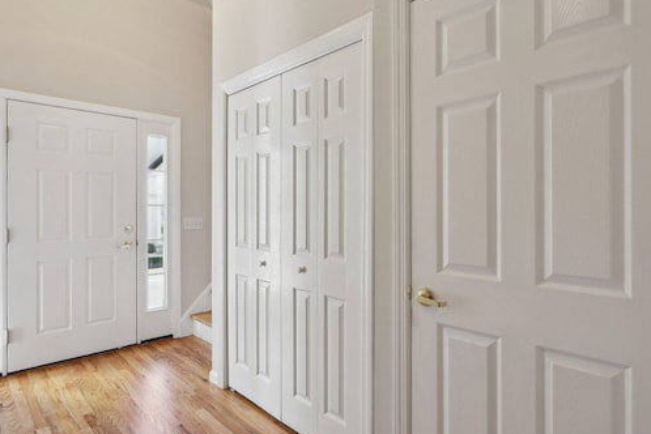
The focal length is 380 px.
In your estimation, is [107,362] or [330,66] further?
[107,362]

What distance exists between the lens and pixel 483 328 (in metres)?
1.27

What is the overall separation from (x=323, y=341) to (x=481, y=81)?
4.44 feet

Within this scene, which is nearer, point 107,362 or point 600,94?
point 600,94

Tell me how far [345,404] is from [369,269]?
679 mm

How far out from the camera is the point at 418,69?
142 centimetres

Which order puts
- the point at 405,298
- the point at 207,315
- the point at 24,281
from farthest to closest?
1. the point at 207,315
2. the point at 24,281
3. the point at 405,298

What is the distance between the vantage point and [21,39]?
273 cm

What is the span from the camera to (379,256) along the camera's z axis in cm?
157

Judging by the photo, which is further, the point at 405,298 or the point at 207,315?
the point at 207,315

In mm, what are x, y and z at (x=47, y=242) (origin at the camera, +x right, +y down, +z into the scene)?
(-2166, 197, 2880)

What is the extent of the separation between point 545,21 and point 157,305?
3535mm

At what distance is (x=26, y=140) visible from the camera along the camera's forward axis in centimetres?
277

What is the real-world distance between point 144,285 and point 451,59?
3158 mm

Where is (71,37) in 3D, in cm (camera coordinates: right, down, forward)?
(-206, -145, 296)

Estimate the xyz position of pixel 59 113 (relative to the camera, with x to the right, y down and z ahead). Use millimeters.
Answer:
(-2124, -829, 2930)

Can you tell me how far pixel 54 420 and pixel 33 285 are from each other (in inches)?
44.6

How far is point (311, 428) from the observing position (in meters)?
2.00

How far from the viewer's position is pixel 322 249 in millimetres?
1919

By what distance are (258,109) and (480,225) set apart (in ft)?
5.09

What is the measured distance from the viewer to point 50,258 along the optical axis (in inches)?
114

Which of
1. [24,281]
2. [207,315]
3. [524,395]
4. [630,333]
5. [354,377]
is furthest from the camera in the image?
[207,315]

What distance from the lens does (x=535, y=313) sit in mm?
1165
